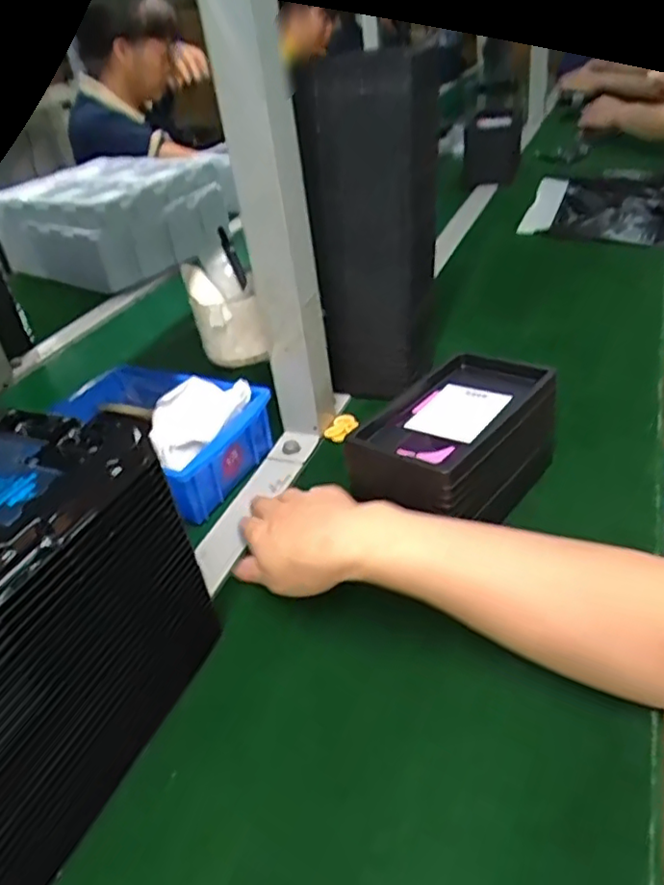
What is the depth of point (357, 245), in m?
0.554
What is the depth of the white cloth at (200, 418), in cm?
59.4
